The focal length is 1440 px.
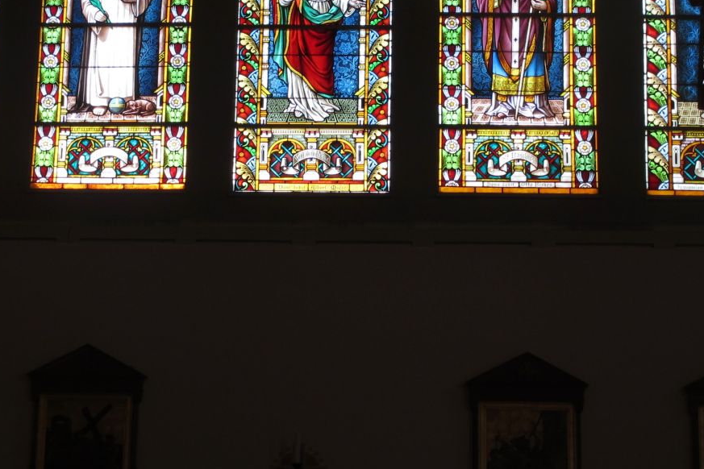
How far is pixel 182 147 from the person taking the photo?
31.6ft

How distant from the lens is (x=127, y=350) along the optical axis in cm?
915

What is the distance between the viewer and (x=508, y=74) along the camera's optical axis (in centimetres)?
972

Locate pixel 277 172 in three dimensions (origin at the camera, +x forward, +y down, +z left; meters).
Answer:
(9.58, -0.41, 0.49)

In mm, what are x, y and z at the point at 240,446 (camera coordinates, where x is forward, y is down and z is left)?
(9020, 1320, 695)

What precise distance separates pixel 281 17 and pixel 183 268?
1888 millimetres

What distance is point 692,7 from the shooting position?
9.79m

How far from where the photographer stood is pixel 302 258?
9269 mm

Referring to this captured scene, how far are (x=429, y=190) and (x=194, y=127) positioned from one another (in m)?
1.62

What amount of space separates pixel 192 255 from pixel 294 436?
134 cm

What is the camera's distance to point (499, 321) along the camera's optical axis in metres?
9.18

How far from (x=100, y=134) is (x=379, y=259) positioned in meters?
2.08

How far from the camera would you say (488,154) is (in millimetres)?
9589

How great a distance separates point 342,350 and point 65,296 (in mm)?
1817

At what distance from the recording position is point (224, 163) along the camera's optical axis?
31.3ft

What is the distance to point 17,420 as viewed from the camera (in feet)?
29.8

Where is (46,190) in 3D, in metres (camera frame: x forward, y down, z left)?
(9.53, -0.29, 2.03)

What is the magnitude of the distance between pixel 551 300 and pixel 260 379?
6.28 ft
